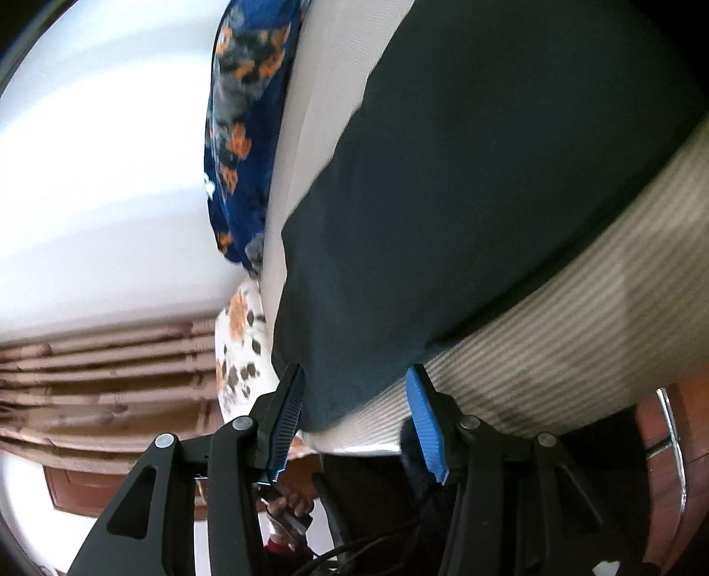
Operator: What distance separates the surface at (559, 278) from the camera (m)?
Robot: 0.069 m.
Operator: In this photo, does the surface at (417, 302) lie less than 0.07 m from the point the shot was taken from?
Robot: No.
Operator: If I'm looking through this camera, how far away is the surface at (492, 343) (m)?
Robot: 0.098 m.
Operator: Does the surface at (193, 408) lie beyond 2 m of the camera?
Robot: No.
